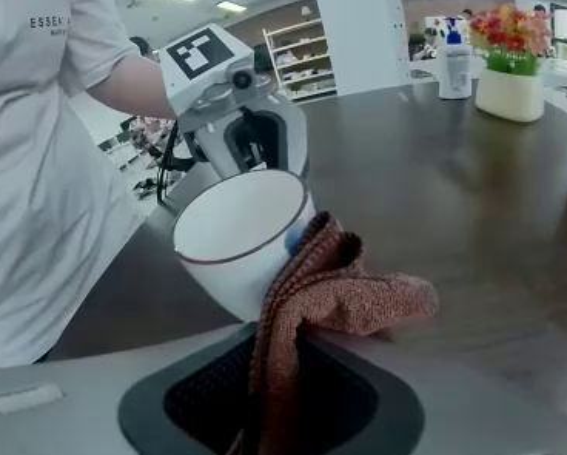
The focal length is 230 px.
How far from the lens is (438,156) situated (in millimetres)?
263

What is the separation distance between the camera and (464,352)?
4.46 inches

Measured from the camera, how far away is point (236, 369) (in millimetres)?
83

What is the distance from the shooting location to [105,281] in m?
0.262

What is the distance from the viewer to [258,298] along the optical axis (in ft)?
0.384

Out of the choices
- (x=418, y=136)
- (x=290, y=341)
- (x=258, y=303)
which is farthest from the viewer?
(x=418, y=136)

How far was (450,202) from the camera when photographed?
0.203 metres

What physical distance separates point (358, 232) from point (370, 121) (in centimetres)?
30.1

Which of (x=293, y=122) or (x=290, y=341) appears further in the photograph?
(x=293, y=122)

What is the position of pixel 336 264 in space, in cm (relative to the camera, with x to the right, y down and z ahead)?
(2.6, 1.9, 11.4)

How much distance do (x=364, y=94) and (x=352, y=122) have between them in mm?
216

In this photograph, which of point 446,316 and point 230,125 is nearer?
point 446,316

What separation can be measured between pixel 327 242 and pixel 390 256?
98 mm

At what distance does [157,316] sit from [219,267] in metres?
0.139

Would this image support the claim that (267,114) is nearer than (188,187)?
Yes

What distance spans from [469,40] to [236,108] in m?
0.499

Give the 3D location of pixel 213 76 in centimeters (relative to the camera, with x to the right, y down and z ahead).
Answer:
(-6.5, -13.8, 18.2)

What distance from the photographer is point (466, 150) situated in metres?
0.255

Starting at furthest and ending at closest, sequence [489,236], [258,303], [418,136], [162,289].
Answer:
[418,136] > [162,289] > [489,236] > [258,303]

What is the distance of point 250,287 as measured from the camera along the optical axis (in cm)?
11.5

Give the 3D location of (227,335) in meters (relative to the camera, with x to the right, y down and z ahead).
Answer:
(-0.023, 0.045, 0.091)

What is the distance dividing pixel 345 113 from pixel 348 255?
462 millimetres

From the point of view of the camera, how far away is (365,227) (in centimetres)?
21.5
